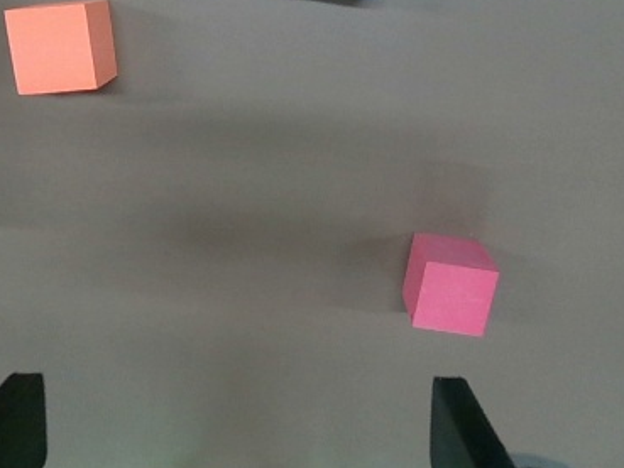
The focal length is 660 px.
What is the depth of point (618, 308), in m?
0.582
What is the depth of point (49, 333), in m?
0.602
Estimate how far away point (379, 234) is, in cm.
56.8
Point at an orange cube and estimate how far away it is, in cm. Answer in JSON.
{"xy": [58, 49], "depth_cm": 47.1}
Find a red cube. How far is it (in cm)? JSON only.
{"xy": [450, 282], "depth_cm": 51.5}
